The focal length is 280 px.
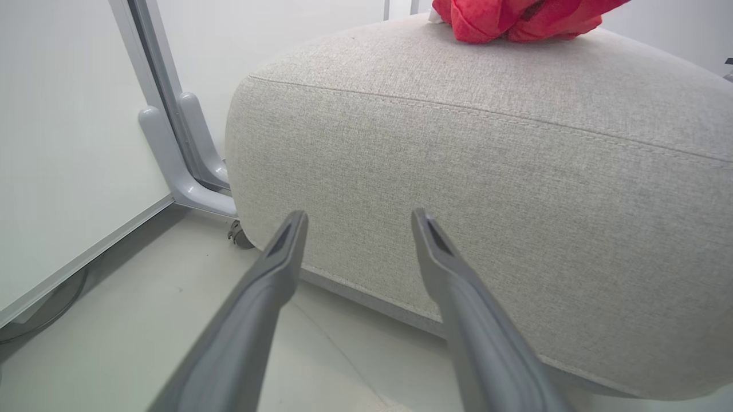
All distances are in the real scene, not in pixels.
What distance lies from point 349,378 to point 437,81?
14.43 inches

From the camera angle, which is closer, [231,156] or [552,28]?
[552,28]

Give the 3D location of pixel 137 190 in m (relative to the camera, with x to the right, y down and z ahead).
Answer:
(-0.393, -0.012, 0.464)

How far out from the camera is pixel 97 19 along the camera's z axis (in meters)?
0.35

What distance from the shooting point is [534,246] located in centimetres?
20.8

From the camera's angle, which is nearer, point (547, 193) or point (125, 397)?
point (547, 193)

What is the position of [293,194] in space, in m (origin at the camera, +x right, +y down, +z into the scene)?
(-0.076, -0.003, 0.287)

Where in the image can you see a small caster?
[241, 234]

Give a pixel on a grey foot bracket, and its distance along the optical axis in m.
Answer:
(172, 143), 0.501 m

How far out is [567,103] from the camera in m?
0.19

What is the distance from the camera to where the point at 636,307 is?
0.646 ft

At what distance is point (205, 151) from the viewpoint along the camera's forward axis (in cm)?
57.1

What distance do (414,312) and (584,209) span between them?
0.21 m

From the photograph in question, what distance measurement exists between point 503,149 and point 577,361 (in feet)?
0.70

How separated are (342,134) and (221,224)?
0.46m

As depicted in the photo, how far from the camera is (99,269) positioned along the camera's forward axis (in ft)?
1.56

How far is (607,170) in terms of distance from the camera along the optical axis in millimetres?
178

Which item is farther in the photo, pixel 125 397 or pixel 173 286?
pixel 173 286

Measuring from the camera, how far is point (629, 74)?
0.21 meters
